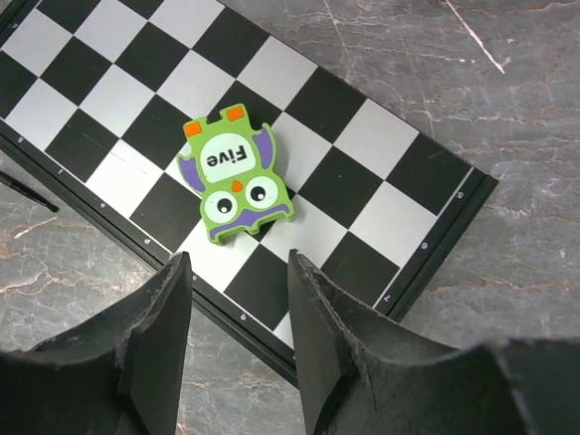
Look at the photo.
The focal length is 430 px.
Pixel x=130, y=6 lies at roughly 26.5 cm from the camera.
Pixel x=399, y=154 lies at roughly 25.3 cm from the camera.
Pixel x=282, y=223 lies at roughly 24.6 cm from the camera.
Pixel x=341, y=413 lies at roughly 6.9 cm from the camera.
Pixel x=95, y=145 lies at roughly 25.2 cm from the camera.
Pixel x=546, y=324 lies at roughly 27.8 cm from the camera.
